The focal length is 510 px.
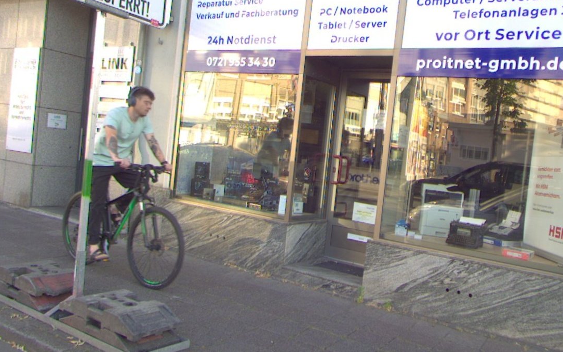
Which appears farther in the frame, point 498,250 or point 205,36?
point 205,36

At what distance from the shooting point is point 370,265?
5789 mm

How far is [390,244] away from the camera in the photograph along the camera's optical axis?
4.81 metres

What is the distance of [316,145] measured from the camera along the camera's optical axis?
8.95 m

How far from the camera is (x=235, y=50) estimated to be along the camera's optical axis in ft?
19.7

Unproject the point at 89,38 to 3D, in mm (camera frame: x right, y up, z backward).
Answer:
(-3089, 2144, -8629)

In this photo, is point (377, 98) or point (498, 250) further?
point (377, 98)

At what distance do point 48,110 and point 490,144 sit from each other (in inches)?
539

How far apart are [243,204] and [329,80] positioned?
1.77 metres

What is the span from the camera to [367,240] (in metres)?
5.85

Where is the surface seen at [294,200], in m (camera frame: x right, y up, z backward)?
(0.15, -0.25, -5.59)

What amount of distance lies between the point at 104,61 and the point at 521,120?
12.4m

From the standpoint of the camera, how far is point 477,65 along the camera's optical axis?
436 centimetres

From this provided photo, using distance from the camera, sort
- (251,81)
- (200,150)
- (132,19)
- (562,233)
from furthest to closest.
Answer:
(251,81)
(200,150)
(562,233)
(132,19)

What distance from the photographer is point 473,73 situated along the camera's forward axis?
4397mm

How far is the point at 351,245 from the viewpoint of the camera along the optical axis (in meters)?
5.93

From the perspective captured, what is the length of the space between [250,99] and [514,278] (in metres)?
5.06

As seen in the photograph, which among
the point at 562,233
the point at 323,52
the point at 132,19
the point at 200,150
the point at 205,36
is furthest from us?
the point at 200,150

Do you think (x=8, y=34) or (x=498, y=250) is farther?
(x=8, y=34)

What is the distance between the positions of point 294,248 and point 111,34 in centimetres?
394

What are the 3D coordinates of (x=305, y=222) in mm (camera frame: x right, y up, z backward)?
(272, -509, -5720)

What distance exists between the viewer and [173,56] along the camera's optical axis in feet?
21.4

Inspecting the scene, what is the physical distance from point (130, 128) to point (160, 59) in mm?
1749
